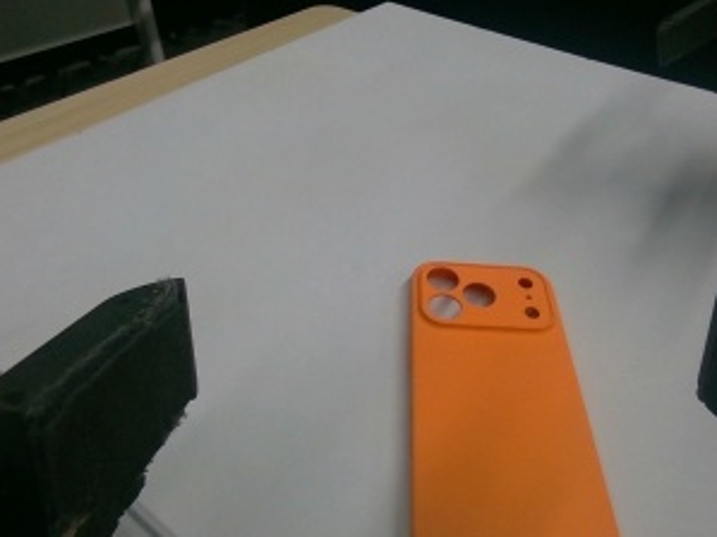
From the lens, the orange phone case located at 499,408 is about 21 cm away.
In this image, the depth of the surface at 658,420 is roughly 22 cm.
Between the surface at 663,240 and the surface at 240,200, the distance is 27 cm.
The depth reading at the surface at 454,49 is 51 cm.
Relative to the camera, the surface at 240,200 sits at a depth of 33 cm.
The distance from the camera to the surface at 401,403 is 23 cm.
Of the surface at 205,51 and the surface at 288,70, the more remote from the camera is the surface at 205,51.
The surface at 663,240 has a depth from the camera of 31 cm.
